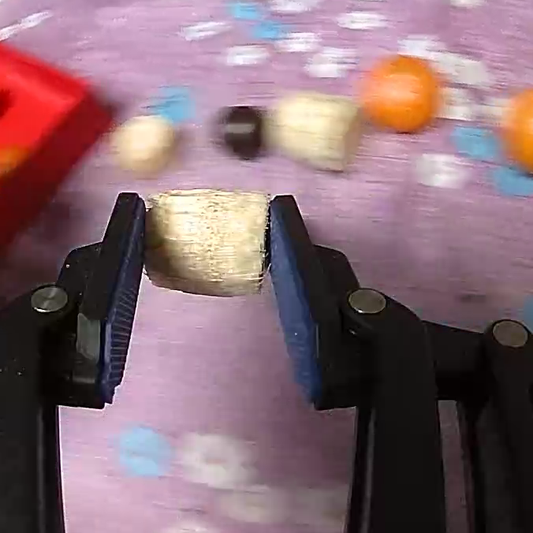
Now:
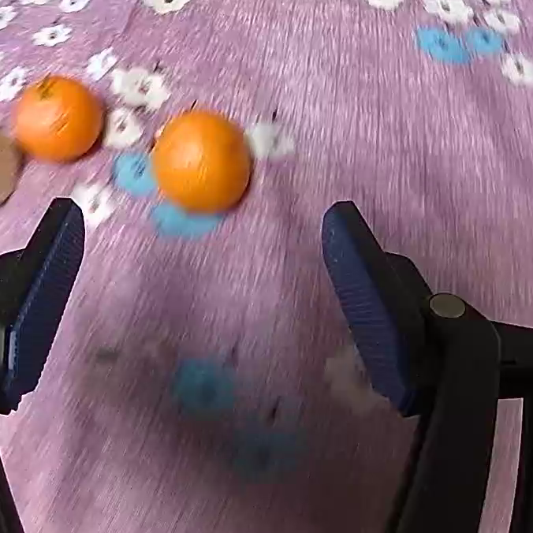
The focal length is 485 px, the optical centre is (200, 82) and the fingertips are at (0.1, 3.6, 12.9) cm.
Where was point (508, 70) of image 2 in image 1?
out of view
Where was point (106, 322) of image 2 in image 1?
[473, 268]
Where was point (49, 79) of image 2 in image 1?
[392, 58]
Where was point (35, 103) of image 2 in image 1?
[394, 77]
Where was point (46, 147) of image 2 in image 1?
[403, 118]
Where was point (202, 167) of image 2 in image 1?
out of view
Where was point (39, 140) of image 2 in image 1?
[398, 112]
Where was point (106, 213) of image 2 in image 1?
[458, 176]
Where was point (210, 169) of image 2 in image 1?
out of view
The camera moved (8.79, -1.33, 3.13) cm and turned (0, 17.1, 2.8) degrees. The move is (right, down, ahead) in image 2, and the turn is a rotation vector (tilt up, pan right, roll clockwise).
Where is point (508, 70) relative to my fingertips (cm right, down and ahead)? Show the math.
In image 1: out of view, so can't triangulate
Depth ~ 19.2 cm
Right of the camera ~ 14.2 cm
Down from the camera ~ -0.5 cm
Offset = (right, down, depth) - fingertips = (14.2, -0.5, 19.2) - (0.1, 3.6, 12.9) = (14.1, -4.1, 6.3) cm
Is that point where the fingertips would close? no
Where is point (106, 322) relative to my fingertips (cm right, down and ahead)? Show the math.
In image 1: (473, 268)
Lens distortion: too large to triangulate
Depth ~ 14.9 cm
Right of the camera ~ -3.2 cm
Down from the camera ~ 8.2 cm
Offset = (right, down, depth) - fingertips = (-3.2, 8.2, 14.9) - (0.1, 3.6, 12.9) = (-3.3, 4.6, 2.0) cm
Is that point where the fingertips would close? no
